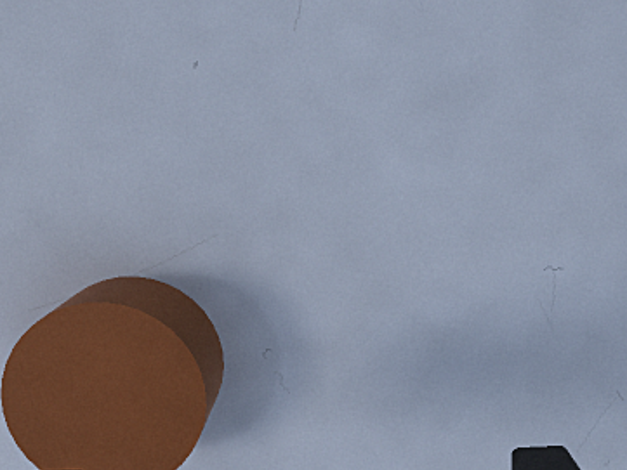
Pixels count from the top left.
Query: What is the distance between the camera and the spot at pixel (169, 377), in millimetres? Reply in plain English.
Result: The camera sees the spot at pixel (169, 377) at a depth of 157 mm.
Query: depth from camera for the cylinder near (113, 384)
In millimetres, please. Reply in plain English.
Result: The z-distance from the camera to the cylinder near (113, 384) is 158 mm.
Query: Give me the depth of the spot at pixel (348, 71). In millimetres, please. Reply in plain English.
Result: The spot at pixel (348, 71) has a depth from the camera of 164 mm.
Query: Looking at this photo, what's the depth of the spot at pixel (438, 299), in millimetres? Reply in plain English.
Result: From the lens, the spot at pixel (438, 299) is about 174 mm away.
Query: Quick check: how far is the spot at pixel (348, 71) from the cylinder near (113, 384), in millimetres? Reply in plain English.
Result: Measured in 3D, the distance from the spot at pixel (348, 71) to the cylinder near (113, 384) is 91 mm.
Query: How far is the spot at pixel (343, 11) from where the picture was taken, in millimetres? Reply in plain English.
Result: The depth of the spot at pixel (343, 11) is 162 mm.
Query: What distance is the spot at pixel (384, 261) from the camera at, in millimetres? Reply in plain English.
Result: The range from the camera to the spot at pixel (384, 261) is 173 mm.
